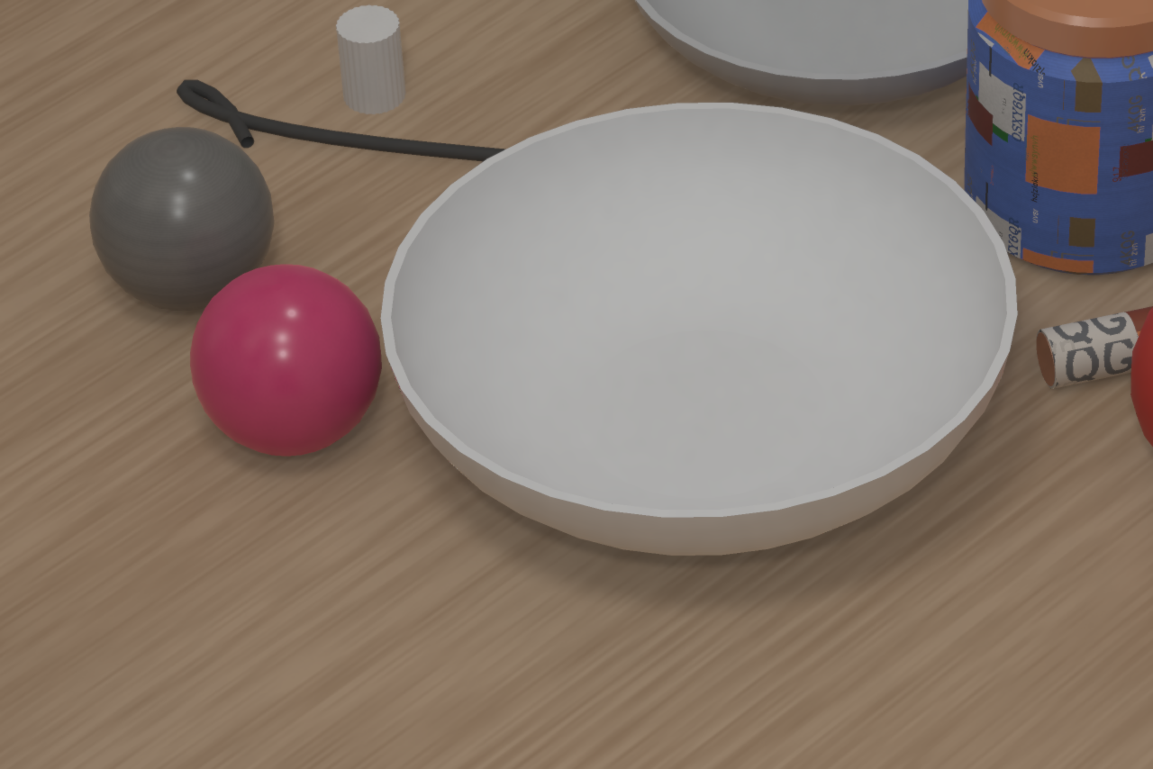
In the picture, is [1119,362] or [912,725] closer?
[912,725]

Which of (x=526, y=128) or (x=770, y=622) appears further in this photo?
(x=526, y=128)

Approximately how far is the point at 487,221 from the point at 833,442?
129 mm

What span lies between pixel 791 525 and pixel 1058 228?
0.171 metres

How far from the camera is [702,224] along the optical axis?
1.283 m

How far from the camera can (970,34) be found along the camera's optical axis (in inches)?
49.45

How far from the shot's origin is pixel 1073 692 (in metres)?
1.151

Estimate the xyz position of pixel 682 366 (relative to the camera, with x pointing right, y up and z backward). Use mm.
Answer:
(32, 6, -1254)

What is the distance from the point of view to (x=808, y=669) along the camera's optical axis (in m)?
1.163

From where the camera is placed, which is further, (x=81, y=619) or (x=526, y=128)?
(x=526, y=128)

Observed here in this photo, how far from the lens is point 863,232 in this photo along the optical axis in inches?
49.91

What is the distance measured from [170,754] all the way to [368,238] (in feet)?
0.742

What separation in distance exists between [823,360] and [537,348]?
8.7cm

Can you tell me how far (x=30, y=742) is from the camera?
115.5 cm

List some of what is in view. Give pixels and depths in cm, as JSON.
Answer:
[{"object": "cap", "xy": [371, 59], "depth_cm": 134.6}]

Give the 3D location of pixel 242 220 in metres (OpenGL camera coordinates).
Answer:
(-0.101, 0.050, -1.259)

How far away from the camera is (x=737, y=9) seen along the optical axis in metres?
1.387

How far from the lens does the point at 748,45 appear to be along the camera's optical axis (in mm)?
1372
